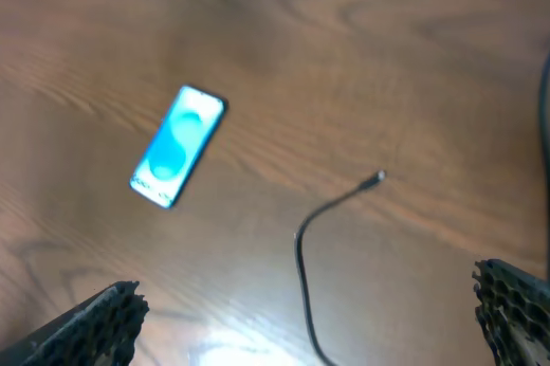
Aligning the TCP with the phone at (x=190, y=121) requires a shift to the left.
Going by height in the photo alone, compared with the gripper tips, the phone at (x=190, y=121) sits higher.
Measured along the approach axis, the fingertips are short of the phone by 15 in.
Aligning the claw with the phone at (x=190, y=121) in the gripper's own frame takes 6 in to the left and 2 in down.
